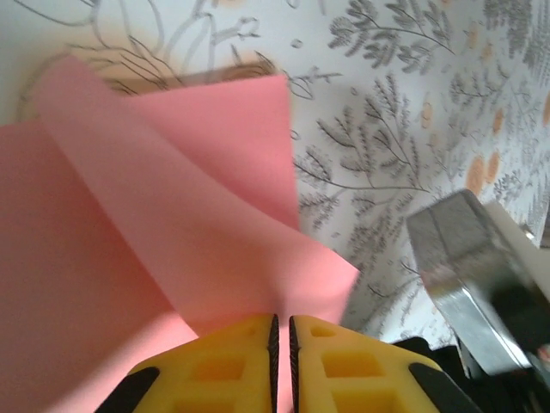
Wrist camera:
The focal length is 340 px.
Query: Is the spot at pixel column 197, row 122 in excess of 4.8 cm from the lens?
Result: yes
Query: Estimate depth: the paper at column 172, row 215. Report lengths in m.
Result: 0.085 m
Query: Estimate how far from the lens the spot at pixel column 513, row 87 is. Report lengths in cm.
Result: 27.8 cm
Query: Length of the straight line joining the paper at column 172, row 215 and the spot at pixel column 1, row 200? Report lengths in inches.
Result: 1.4 in
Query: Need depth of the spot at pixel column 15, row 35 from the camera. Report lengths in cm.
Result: 6.4 cm
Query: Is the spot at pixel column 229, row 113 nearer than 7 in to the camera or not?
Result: yes
